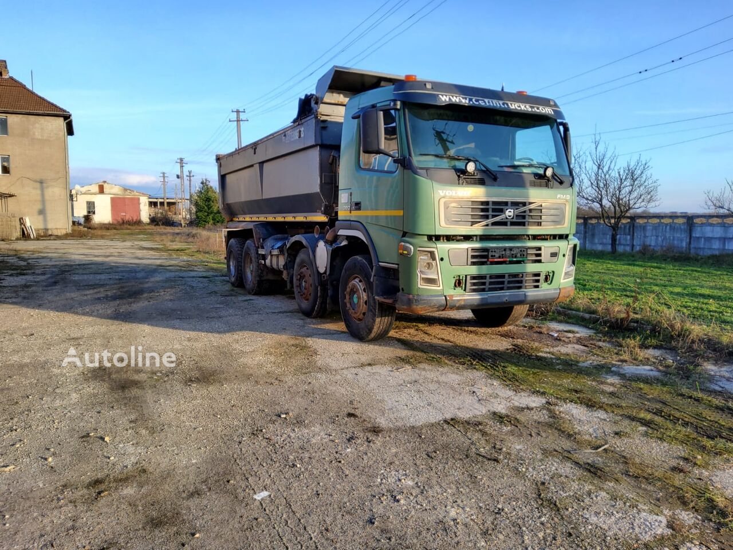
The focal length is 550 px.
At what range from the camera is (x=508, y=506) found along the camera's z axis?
3.26 meters

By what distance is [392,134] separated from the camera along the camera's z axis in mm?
6223

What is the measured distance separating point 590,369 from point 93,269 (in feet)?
48.2

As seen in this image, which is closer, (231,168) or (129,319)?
(129,319)

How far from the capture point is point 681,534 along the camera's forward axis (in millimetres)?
2990

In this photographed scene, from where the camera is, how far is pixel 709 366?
6121 millimetres

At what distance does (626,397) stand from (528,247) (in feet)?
6.82

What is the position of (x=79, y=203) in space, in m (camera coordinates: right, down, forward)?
(-39.34, -9.77, 75.00)

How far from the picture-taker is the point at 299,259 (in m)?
9.05

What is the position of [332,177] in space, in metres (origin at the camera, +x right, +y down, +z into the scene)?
(-0.50, -1.46, 8.23)

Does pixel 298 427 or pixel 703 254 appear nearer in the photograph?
pixel 298 427

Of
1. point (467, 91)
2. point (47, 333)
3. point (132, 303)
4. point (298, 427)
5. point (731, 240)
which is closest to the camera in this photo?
point (298, 427)

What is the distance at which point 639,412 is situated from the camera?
4.77 m

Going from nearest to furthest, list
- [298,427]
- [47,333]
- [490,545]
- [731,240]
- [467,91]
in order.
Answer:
[490,545] → [298,427] → [467,91] → [47,333] → [731,240]

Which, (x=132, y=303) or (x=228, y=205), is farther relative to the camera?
(x=228, y=205)

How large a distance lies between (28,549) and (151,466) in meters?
0.98

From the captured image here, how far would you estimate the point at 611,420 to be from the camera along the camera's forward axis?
15.1 ft

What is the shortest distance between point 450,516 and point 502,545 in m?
0.36

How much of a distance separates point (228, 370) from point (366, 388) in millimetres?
1626

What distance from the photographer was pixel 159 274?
588 inches

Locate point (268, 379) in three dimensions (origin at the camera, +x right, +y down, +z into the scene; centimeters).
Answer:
(-102, 108, 567)

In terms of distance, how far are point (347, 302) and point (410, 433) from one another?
3300 mm

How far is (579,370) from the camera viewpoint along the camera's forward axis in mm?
5988
